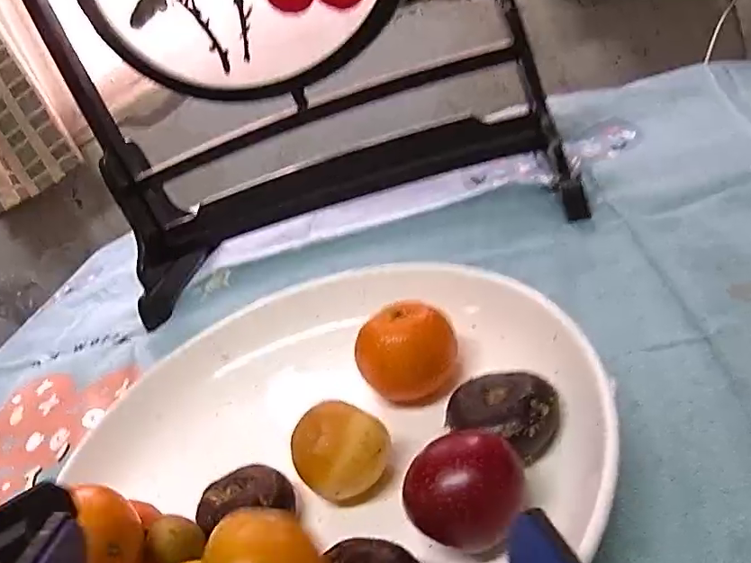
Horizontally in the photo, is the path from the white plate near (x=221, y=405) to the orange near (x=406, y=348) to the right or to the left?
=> right
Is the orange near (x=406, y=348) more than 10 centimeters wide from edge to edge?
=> no
